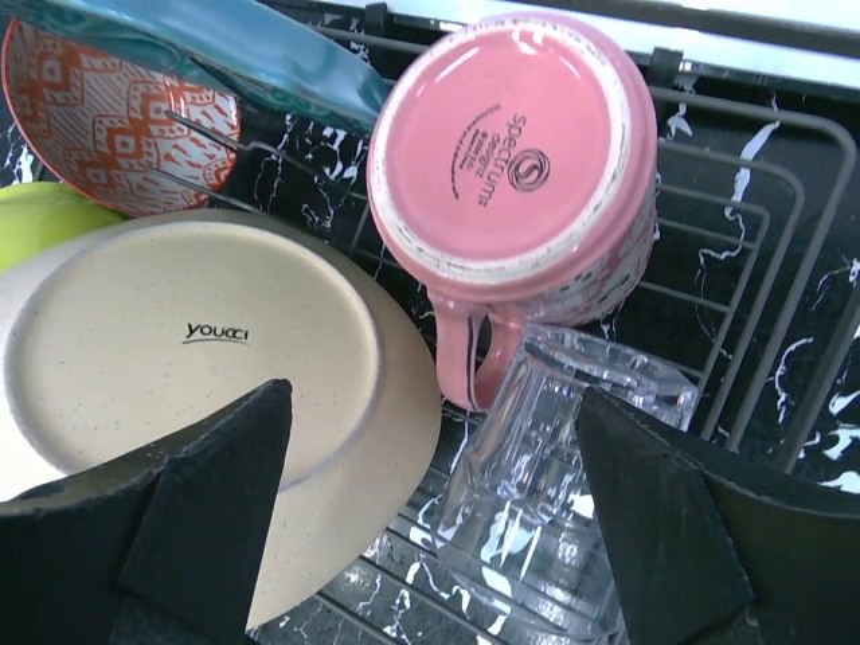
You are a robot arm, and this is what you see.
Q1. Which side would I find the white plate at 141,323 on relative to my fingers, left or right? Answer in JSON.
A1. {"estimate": "left"}

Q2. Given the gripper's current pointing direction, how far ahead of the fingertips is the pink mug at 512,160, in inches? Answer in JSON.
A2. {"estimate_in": 2}

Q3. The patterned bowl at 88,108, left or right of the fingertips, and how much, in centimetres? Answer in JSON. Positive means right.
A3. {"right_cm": -20}

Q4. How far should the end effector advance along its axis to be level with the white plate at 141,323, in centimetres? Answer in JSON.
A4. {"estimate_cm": 5}

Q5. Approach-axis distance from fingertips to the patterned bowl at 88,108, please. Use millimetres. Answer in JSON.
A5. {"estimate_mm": 210}

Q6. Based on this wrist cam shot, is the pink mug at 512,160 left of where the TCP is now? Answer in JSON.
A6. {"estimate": false}

